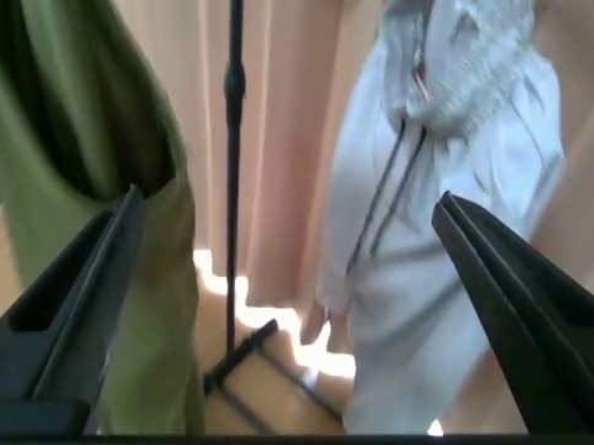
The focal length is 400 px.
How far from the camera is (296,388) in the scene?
3.521 feet

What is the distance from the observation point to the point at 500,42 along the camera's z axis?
0.873 ft

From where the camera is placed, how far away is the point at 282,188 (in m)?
0.922

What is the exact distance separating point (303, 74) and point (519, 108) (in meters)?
0.569

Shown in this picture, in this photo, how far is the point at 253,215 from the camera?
39.90 inches

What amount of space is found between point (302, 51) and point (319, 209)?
385 mm

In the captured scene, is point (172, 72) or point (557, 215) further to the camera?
point (172, 72)

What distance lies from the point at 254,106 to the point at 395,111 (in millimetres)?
489

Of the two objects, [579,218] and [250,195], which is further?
[250,195]

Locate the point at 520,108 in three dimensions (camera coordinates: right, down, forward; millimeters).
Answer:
(136, -70, 257)

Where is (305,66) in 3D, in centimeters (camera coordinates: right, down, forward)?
(1.4, -29.5, 76.0)

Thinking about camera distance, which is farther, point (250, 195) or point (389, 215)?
point (250, 195)

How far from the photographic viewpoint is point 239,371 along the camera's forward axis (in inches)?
43.03

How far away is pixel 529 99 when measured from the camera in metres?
0.255

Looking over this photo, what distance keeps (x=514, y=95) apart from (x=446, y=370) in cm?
23.2

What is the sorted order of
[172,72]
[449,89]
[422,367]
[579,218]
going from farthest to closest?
[172,72], [579,218], [422,367], [449,89]

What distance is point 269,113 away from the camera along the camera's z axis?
0.796 metres

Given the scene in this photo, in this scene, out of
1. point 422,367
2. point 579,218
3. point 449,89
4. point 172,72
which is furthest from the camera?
point 172,72

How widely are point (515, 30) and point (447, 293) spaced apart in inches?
8.19

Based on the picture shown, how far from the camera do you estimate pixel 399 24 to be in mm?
437

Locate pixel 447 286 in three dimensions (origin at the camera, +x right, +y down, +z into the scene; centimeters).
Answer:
(12.9, 5.6, 35.8)

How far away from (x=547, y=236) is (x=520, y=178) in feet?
1.513

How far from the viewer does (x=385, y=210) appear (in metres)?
0.454
